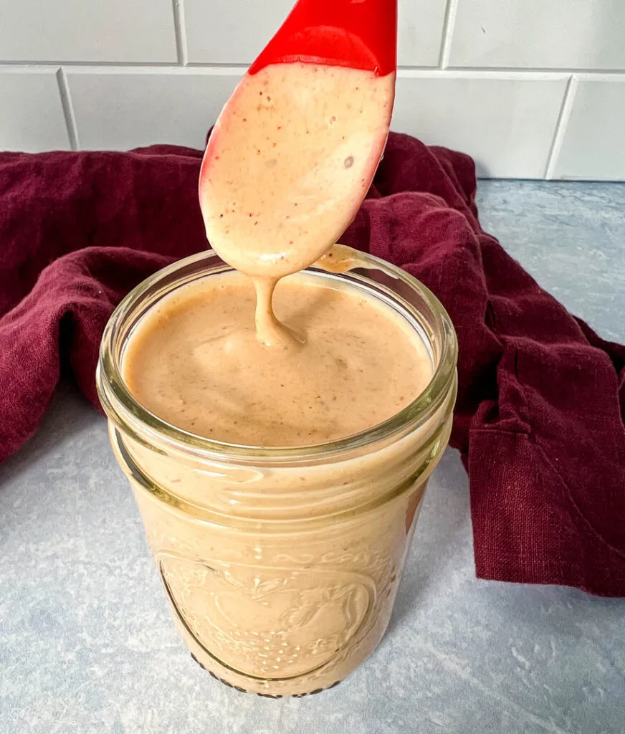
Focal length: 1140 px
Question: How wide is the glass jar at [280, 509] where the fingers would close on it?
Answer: approximately 6 cm

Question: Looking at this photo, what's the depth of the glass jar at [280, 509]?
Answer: approximately 23 cm

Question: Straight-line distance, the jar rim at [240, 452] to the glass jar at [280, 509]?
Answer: approximately 2 cm

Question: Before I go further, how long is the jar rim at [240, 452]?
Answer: approximately 7 cm

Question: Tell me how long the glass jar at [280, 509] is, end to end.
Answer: approximately 9 cm

